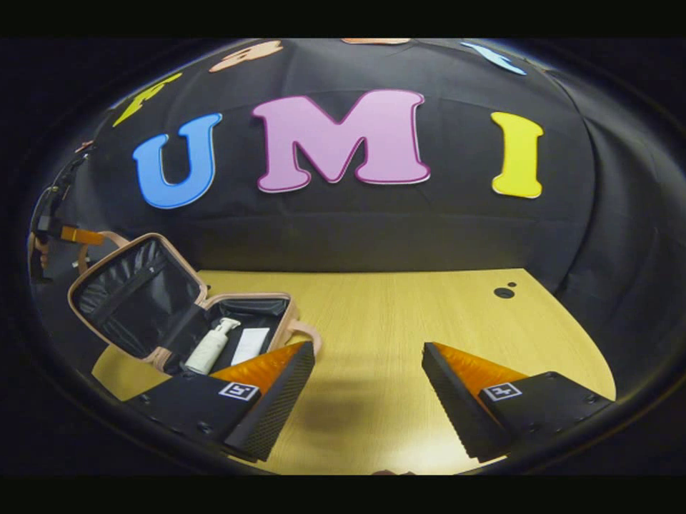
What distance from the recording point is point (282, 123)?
0.39 m

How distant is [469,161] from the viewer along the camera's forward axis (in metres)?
0.40

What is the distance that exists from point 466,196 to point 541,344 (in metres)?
0.41

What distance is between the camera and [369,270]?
597mm

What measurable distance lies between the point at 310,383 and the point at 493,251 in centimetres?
58.2

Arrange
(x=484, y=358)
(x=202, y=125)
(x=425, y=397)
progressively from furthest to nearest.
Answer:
(x=202, y=125) → (x=484, y=358) → (x=425, y=397)

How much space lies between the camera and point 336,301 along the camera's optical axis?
19.75 inches

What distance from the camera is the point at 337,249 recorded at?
1.845ft

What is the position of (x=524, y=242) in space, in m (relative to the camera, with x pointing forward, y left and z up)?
(0.499, -0.527, 0.054)

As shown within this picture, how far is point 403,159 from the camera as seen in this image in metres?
0.42

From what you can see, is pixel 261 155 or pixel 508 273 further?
pixel 508 273

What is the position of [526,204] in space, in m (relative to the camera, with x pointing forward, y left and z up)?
(0.435, -0.482, 0.166)

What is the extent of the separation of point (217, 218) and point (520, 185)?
2.584 ft

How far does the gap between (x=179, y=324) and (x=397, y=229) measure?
54.7 cm

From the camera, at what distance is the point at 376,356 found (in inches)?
13.42

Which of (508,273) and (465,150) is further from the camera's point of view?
(508,273)

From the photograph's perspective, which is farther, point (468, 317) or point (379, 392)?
point (468, 317)

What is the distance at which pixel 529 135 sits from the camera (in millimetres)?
331

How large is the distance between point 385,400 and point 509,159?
0.62 meters

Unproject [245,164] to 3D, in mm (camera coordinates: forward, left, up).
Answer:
(439, 227, 239)

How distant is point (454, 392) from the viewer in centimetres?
8.0

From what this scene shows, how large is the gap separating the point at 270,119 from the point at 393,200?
350 millimetres

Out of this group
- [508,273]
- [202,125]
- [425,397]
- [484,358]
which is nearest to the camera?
[425,397]
